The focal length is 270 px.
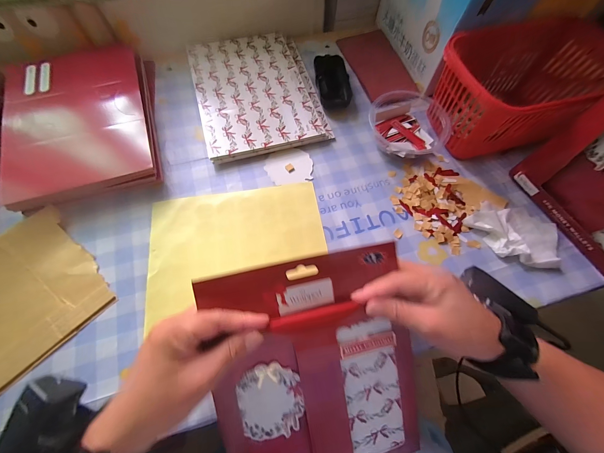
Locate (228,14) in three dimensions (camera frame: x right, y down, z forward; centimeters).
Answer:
(-13.0, -37.3, 46.5)

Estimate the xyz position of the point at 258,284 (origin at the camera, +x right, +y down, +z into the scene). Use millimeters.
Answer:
(-40, 54, 246)

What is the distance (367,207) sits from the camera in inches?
14.50

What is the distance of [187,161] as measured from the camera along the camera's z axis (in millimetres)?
391

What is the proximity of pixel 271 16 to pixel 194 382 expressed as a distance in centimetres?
57.1

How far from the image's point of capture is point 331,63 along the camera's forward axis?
1.472 feet

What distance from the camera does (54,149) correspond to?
357mm

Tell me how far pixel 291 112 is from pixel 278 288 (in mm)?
291

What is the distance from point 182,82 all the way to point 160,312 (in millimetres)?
377

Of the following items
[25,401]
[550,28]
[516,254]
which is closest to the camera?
[25,401]

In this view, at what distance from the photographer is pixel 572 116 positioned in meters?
0.310

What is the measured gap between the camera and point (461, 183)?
383 mm

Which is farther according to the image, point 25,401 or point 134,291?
point 134,291

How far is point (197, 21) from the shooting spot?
46.0cm

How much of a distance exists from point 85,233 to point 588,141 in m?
0.603

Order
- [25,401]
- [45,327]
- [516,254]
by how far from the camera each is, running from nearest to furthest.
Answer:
[25,401]
[45,327]
[516,254]

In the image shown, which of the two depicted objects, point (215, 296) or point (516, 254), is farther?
point (516, 254)

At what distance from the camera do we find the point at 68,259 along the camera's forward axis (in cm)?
32.1

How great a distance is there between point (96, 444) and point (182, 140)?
36.3cm

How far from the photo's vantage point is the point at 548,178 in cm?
34.0

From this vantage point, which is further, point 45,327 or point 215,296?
point 45,327

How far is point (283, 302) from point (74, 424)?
0.166 metres

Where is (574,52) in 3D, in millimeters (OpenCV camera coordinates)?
(397, -254, 387)
